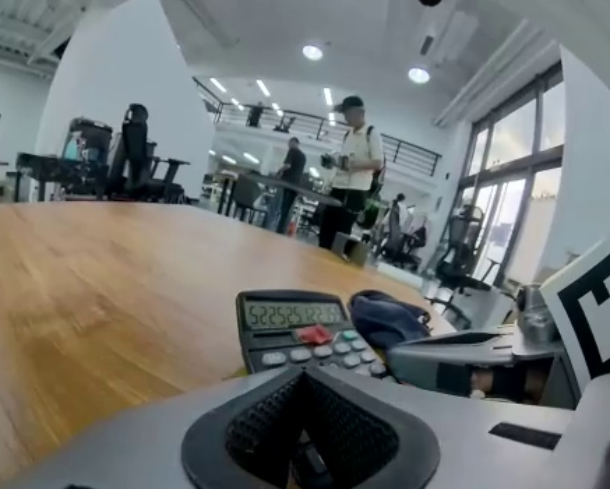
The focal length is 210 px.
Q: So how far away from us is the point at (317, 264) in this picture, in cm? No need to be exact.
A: 58cm
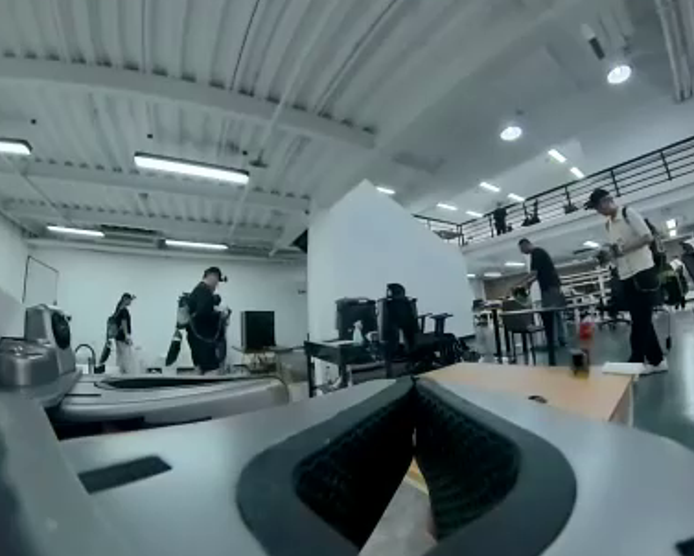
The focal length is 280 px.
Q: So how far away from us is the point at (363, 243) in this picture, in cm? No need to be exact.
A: 455cm
